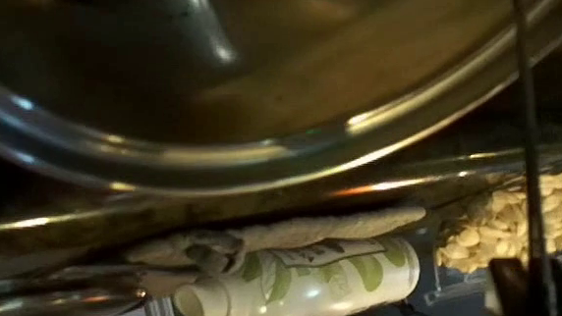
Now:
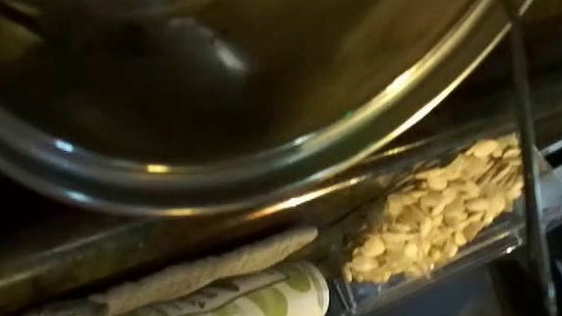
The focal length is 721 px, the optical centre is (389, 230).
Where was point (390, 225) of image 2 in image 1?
[489, 220]
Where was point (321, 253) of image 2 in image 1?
[419, 234]
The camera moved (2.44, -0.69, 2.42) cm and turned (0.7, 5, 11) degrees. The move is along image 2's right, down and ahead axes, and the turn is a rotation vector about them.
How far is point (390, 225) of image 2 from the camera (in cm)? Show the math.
In image 1: (489, 220)
Lens distortion: small
Corrected for the turn = (489, 220) rotated by (-0.7, -5, -11) degrees = (423, 216)
Parallax in x = 423 - 390 = 33 px
Pixels from centre = 423 - 389 = 34 px
Depth = (focal length * move right - pixels from centre * move ahead) / parallax = (721 * 2.44 - 34 * 2.42) / 33 = (1759.24 - 82.28) / 33 = 1676.96 / 33 = 50.8 cm
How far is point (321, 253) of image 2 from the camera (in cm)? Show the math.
In image 1: (419, 234)
Lens distortion: small
Corrected for the turn = (419, 234) rotated by (-0.7, -5, -11) degrees = (357, 243)
Parallax in x = 357 - 321 = 36 px
Pixels from centre = 357 - 389 = -32 px
Depth = (focal length * move right - pixels from centre * move ahead) / parallax = (721 * 2.44 - (-32) * 2.42) / 36 = (1759.24 - (-77.44)) / 36 = 1836.68 / 36 = 51.0 cm
